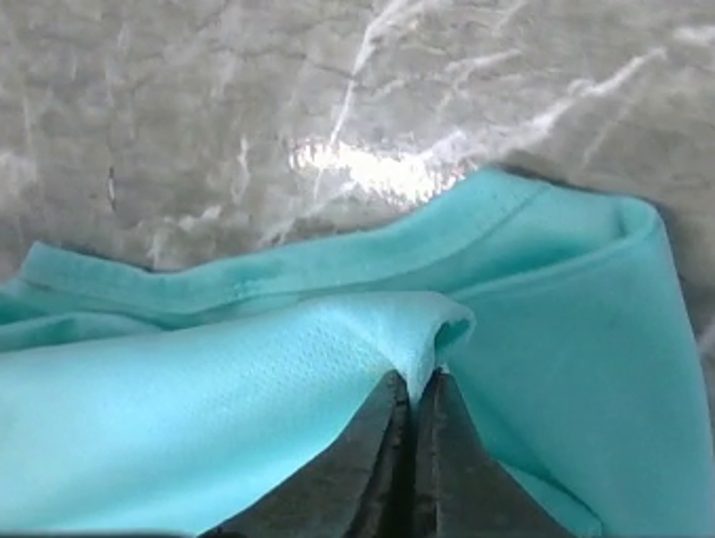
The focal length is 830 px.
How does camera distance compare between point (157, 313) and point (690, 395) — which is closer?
point (690, 395)

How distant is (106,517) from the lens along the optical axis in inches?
9.11

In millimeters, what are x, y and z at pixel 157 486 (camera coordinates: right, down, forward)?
(-51, 55, 217)

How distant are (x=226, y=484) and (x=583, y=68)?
12.8 centimetres

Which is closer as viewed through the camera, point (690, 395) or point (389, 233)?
point (690, 395)

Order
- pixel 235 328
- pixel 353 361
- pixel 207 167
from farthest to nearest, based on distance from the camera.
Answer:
1. pixel 207 167
2. pixel 235 328
3. pixel 353 361

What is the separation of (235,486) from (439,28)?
0.12 m

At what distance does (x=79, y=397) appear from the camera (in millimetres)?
226

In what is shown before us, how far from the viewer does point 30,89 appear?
0.904 feet

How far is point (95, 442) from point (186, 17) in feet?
0.38

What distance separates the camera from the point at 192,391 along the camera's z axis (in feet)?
0.66

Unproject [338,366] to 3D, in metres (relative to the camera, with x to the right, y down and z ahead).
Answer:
(-0.004, 0.020, 0.171)

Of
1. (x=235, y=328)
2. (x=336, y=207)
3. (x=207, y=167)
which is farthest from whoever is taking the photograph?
(x=207, y=167)

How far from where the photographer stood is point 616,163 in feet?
0.59

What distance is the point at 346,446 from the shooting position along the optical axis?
0.348 ft

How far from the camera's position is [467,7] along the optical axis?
7.34 inches

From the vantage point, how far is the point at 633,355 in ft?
0.58

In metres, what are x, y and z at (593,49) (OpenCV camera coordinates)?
(0.051, -0.047, 0.174)

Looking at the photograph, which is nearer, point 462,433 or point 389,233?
point 462,433

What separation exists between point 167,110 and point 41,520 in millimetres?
122

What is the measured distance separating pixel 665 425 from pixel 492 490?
0.343 ft

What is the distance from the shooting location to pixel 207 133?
0.24 metres

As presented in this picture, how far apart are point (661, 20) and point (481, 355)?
8.1cm
